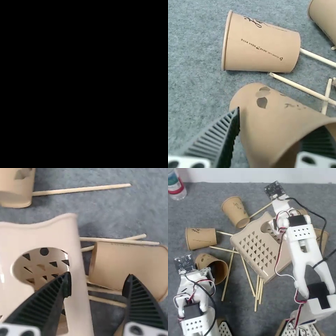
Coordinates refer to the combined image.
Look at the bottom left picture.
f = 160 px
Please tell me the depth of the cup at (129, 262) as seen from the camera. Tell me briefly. From the viewpoint of this photo, the cup at (129, 262) is 19.0 cm away.
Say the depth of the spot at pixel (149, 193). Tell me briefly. The spot at pixel (149, 193) sits 26.8 cm from the camera.
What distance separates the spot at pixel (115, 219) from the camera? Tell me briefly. The depth of the spot at pixel (115, 219) is 25.0 cm.
